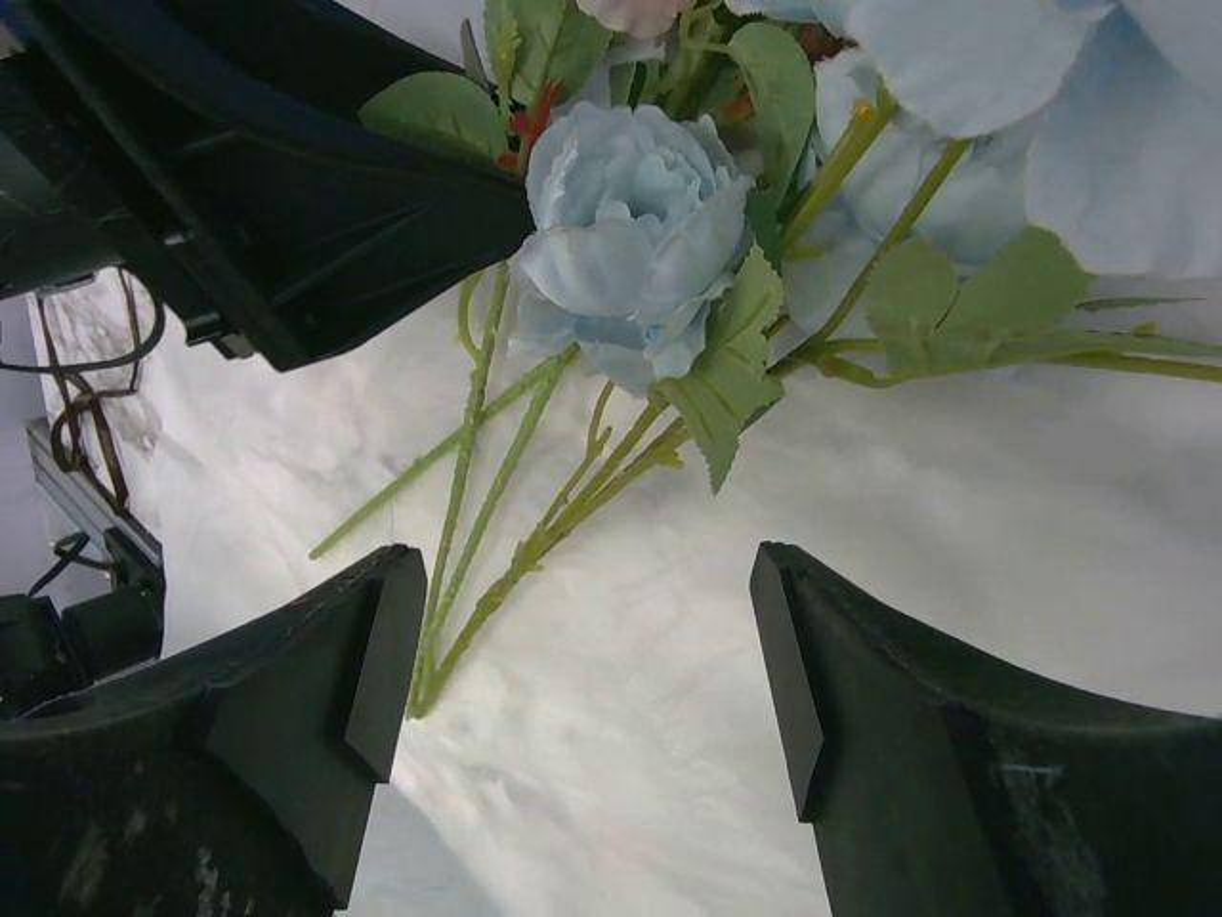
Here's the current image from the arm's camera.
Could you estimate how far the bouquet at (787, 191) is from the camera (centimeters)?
14.7 centimeters
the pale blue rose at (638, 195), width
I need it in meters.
0.037 meters
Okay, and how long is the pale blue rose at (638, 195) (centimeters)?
5.7 centimeters
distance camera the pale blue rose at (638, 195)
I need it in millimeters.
140 millimeters
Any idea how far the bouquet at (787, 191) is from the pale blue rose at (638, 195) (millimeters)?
31 millimeters
